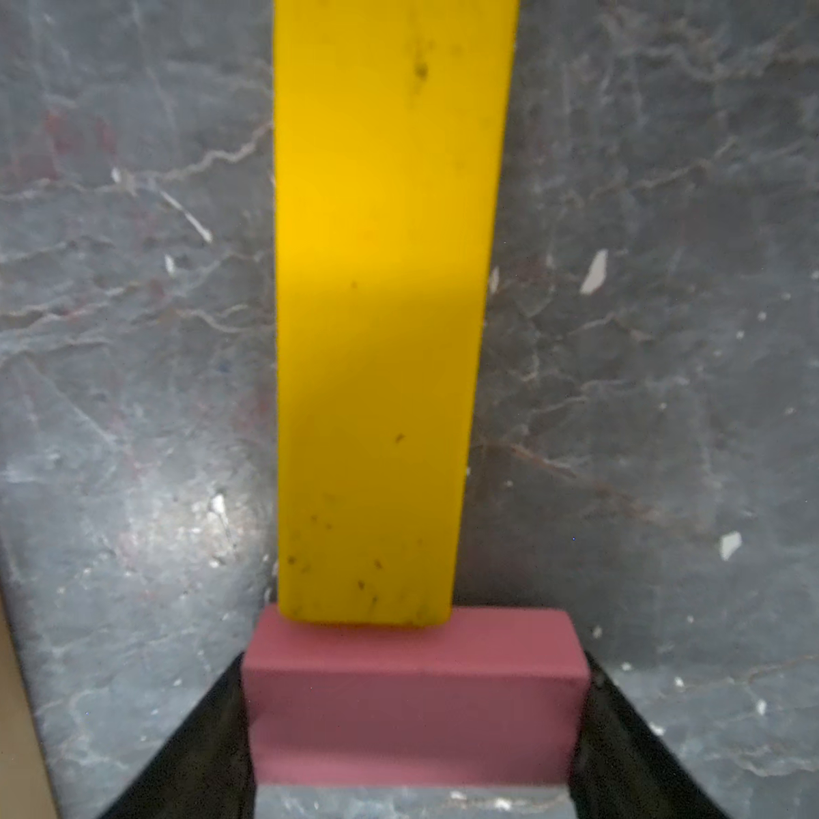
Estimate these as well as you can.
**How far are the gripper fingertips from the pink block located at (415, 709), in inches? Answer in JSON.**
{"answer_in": 0.6}

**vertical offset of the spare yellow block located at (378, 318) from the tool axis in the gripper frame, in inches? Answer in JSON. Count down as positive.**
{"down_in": -2.7}

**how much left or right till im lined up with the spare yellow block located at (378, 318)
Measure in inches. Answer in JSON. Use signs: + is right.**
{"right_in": -0.3}

